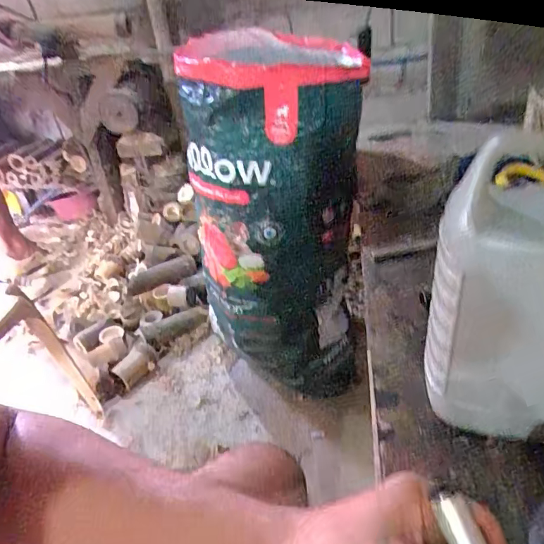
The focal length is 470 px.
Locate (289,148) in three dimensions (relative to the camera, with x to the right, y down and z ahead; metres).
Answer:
(0.031, -0.213, 0.809)

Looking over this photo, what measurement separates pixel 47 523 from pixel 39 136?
1.920m

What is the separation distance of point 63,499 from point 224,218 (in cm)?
68.1

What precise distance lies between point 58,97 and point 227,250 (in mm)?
1084

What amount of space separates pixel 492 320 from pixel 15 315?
985 mm

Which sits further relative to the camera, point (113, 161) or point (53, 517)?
point (113, 161)

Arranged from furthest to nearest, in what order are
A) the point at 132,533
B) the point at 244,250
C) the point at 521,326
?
the point at 244,250 > the point at 521,326 > the point at 132,533

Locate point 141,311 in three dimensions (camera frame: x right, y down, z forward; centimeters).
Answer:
(-40.7, 12.2, 146.9)

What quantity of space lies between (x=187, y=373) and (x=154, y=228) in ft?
1.956

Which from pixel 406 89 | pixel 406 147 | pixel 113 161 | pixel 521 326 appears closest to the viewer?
pixel 521 326

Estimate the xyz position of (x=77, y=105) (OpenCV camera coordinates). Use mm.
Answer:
(-652, -559, 1577)

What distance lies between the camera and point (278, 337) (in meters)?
1.067

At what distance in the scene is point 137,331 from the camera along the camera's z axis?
1423 mm

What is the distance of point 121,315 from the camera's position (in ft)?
4.792

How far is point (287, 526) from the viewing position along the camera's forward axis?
10.59 inches

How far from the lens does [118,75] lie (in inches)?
55.37

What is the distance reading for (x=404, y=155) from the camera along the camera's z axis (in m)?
1.102

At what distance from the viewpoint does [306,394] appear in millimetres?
1162

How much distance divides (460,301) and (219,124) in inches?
24.40

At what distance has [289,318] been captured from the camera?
1038 millimetres

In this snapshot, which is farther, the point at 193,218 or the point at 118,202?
the point at 118,202

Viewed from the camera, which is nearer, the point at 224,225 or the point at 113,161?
the point at 224,225

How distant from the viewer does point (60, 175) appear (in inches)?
76.43
